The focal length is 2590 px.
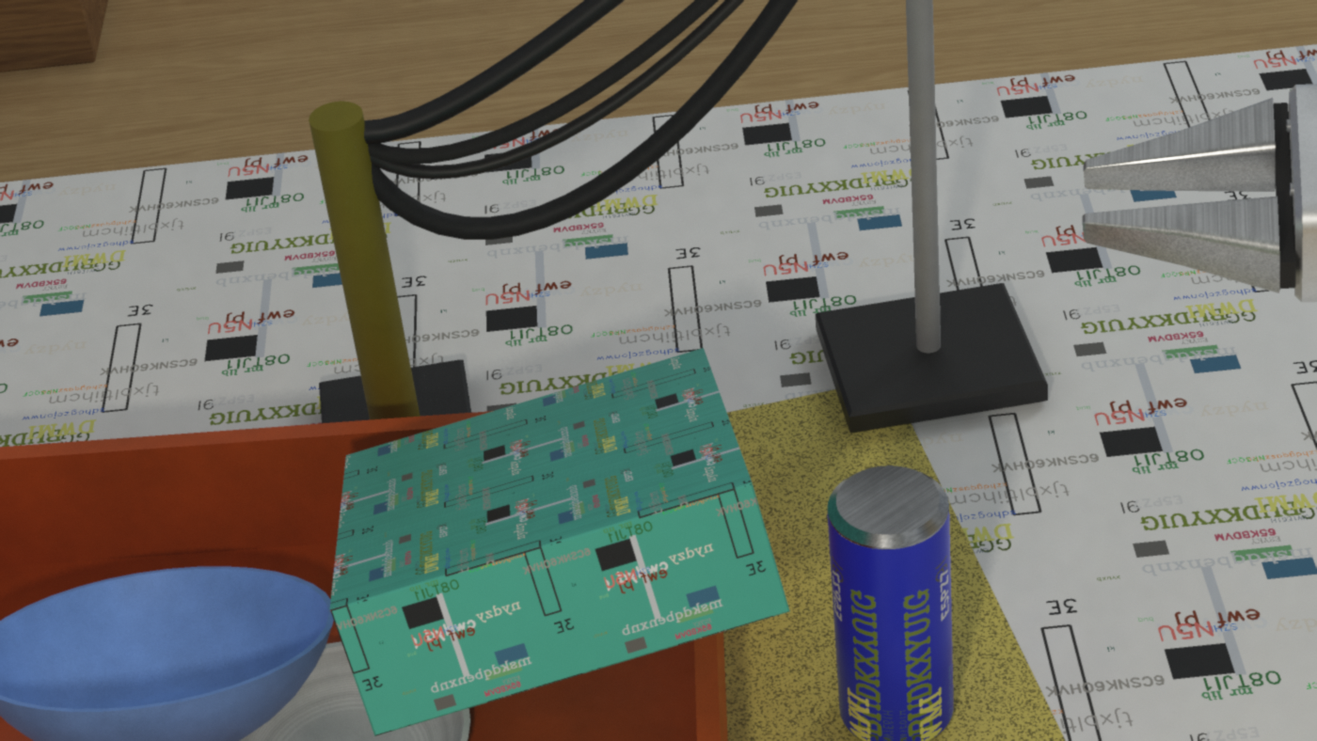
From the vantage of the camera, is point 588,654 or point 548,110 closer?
point 588,654

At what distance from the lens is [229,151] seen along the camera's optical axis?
10.173 feet

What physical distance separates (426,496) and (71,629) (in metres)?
0.211

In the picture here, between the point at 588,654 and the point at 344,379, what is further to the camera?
the point at 344,379

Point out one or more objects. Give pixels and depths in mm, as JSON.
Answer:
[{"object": "can", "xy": [892, 604], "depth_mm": 1128}, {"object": "box", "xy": [547, 543], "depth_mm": 1042}]

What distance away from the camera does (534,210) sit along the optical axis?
51.33 inches

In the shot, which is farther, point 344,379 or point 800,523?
point 344,379

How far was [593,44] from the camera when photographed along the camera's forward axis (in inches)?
126.75

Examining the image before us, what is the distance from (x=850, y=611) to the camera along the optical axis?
1.142 m

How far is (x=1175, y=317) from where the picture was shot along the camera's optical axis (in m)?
1.422

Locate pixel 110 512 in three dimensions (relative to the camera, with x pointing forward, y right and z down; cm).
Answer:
(131.7, -27.9, 7.3)

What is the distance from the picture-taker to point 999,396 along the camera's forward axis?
4.480 feet

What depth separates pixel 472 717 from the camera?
1.227 meters

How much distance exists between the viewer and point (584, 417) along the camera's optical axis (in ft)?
3.879

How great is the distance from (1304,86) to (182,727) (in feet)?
1.763

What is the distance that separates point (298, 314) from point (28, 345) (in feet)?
0.515

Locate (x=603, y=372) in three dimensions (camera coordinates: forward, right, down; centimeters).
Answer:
(142.8, -3.0, 0.1)

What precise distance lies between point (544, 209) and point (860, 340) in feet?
0.678
